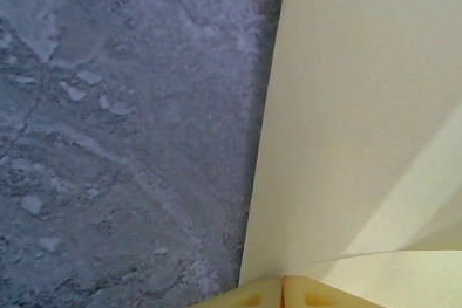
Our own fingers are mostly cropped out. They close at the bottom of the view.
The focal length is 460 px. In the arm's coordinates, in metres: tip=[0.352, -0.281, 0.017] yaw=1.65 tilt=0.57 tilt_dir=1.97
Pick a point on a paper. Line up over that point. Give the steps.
Paper: at (440, 122)
Going straight down, the gripper lands at: (278, 301)
Offset right in the picture: about 0.042 m
Offset up in the picture: about 0.032 m
Picture right, in the arm's axes = (cos(yaw), sin(yaw)) = (cos(1.65), sin(1.65)) = (-0.079, 0.997)
Picture up, in the arm's axes = (-sin(yaw), cos(yaw)) = (-0.997, -0.079)
Move = offset right * picture right + offset up * picture up = 0.042 * (-0.079, 0.997) + 0.032 * (-0.997, -0.079) = (-0.035, 0.039) m
New position = tip + move = (0.352, -0.281) + (-0.035, 0.039) = (0.317, -0.242) m
Distance to move = sqrt((-0.035)^2 + 0.039^2) = 0.052 m
Lined up before the move (within 0.02 m)? 0.052 >= 0.02, so no
